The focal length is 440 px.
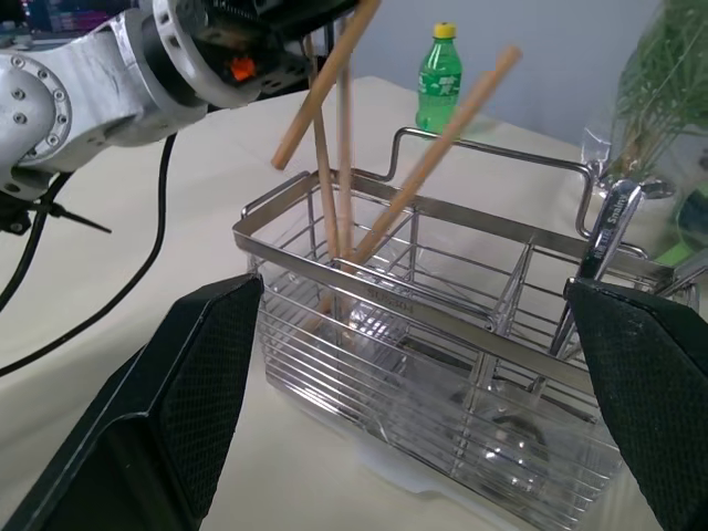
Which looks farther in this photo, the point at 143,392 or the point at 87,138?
the point at 87,138

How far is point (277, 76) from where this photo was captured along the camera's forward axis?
22.0 centimetres

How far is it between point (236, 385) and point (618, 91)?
0.417m

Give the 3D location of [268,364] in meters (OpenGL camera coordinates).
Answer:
(-0.054, -0.066, -0.293)

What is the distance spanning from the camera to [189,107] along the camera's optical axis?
0.229m

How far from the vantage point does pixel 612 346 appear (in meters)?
0.082

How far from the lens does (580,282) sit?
0.098 m

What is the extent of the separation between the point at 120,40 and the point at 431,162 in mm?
166

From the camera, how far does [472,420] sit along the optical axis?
21.7cm

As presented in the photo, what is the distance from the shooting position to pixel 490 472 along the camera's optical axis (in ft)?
0.768

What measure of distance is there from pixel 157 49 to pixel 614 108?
1.207 feet

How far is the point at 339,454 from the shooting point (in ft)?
0.921

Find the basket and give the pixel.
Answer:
[420, 332]

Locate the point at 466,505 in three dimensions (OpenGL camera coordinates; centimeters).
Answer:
(6.9, -14.0, -25.4)

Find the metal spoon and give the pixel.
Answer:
[604,235]

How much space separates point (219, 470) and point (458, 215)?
0.184 m

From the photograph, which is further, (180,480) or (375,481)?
(375,481)

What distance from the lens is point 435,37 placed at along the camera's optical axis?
2.032 feet

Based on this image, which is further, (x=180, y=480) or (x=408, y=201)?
(x=408, y=201)
